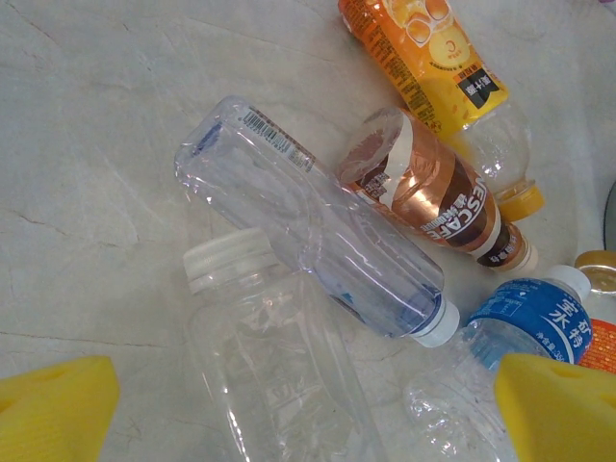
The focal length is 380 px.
1. If the orange bottle @ (428,63) were exchanged with the blue bottle @ (527,316), would the orange bottle @ (428,63) have to travel rightward in the camera's view?
yes
2. Looking through the wrist camera, on which side of the gripper would you find the blue bottle @ (527,316): left or right?
right
3. If objects in the photo were listed from top to bottom, which of the slanted bottle @ (308,245) or the orange bottle @ (428,63) would come earlier?
the orange bottle
4. To lose sight of the orange bottle @ (428,63) as quickly as possible by panning, which way should the camera go, right or left?
left
5. If a divider is placed between the copper bottle @ (433,197) and the slanted bottle @ (308,245), on which side of it in the image does the copper bottle @ (433,197) end up, right or left?
right
6. A hand reaching in from which edge of the photo is more likely to knock the copper bottle @ (433,197), left or right?
right
